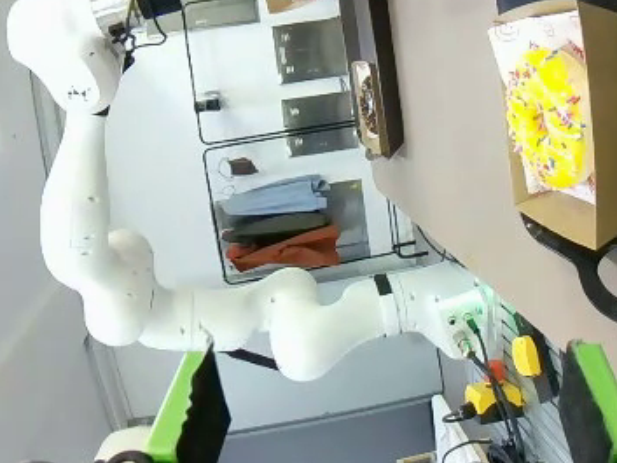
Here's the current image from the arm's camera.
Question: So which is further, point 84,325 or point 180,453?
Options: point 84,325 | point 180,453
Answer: point 84,325

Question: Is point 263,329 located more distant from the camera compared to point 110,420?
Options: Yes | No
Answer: No

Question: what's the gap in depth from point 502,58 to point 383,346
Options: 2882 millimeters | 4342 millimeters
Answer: 4342 millimeters

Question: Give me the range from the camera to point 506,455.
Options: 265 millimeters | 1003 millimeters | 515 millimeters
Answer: 1003 millimeters

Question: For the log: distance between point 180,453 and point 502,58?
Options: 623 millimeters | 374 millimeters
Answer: 374 millimeters

